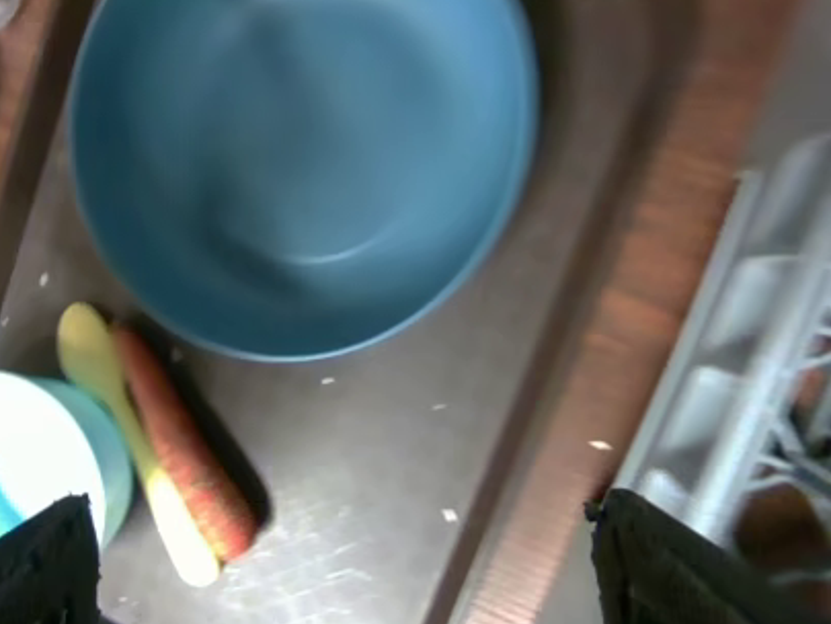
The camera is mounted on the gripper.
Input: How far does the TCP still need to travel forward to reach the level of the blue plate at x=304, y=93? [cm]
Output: 26.1 centimeters
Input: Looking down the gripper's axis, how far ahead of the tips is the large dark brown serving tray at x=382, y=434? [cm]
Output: 19.2 centimeters
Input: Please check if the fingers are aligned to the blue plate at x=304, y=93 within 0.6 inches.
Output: No
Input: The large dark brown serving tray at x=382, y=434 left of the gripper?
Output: No
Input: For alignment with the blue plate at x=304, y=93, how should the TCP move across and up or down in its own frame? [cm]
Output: Left 1.5 centimeters, up 3.2 centimeters
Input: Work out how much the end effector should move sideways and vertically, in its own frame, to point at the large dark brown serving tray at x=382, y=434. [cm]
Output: Right 2.3 centimeters, down 11.6 centimeters
